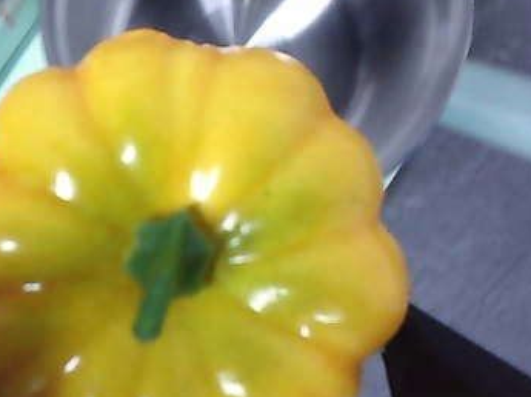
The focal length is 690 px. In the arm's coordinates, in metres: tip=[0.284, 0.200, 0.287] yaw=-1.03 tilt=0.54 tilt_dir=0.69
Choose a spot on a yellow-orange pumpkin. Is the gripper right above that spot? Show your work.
Yellow-orange pumpkin: pixel (171, 265)
Going straight down, the gripper lands at: (173, 322)
Offset right in the image ~ 0.003 m
Offset up in the image ~ 0.010 m
Image right, in the arm's axes = (cos(yaw), sin(yaw)) = (cos(-1.03), sin(-1.03)) = (0.515, -0.857)
Image up, in the arm's axes = (-sin(yaw), cos(yaw)) = (0.857, 0.515)
Move = offset right * image right + offset up * image up = 0.003 * (0.515, -0.857) + 0.010 * (0.857, 0.515) = (0.010, 0.003) m
Target = tip + move = (0.284, 0.200) + (0.010, 0.003) = (0.294, 0.203) m
Length of the move = sqrt(0.010**2 + 0.003**2) = 0.010 m
Lined up (within 0.02 m)? 0.010 < 0.02, so yes
